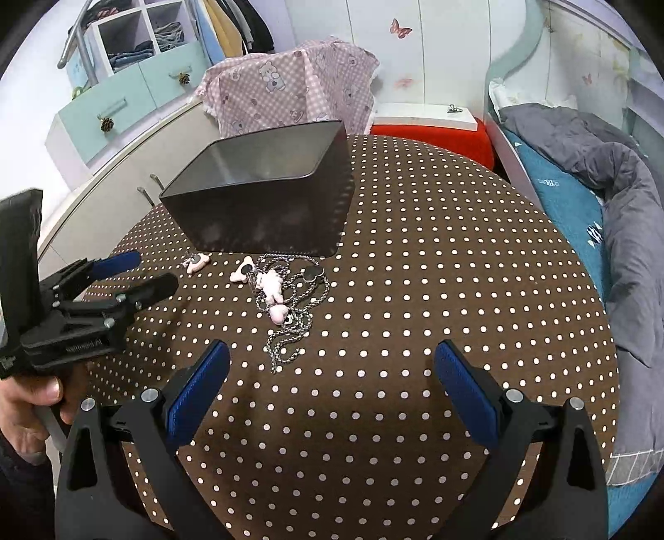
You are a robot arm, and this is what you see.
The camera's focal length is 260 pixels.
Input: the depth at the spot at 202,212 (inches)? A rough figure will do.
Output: Looks like 7 in.
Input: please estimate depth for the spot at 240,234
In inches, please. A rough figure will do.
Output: Somewhere near 7 in.
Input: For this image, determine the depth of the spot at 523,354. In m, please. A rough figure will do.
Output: I'd say 0.11 m.
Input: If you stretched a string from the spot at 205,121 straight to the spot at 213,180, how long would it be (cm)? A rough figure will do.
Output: About 95 cm, straight-line.
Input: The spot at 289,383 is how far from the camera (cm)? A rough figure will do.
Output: Roughly 13 cm from the viewpoint.
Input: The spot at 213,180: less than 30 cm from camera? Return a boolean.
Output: true
